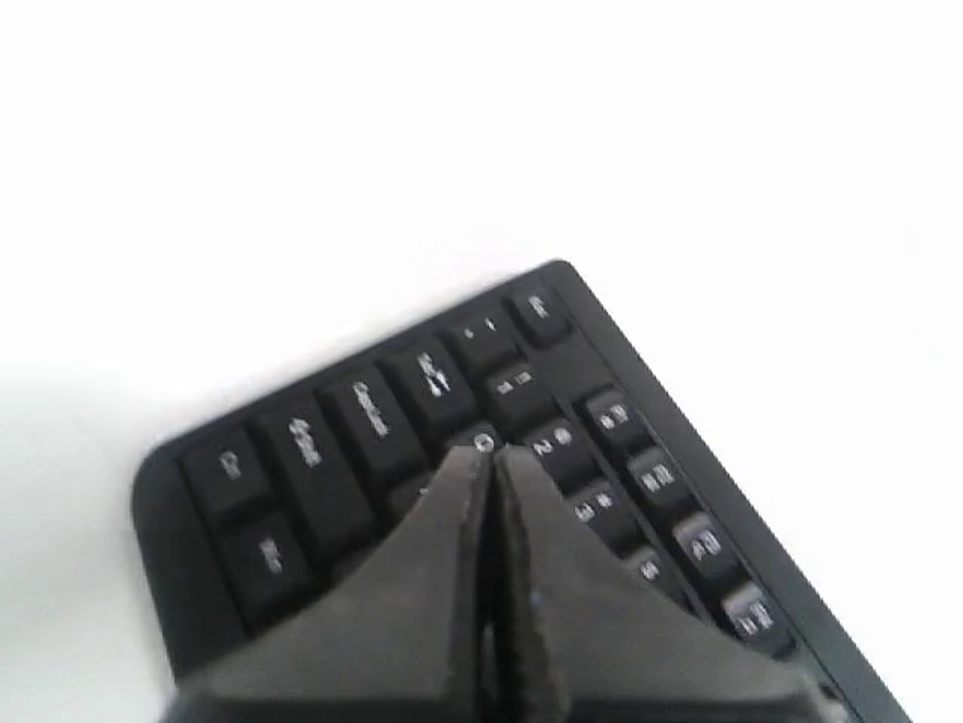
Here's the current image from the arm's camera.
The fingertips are 8 cm off the table.
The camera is 20 cm above the table.
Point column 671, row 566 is 2 cm above the table.
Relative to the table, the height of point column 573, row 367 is 2 cm.
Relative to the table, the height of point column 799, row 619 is 2 cm.
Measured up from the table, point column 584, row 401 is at 2 cm.
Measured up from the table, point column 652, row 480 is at 2 cm.
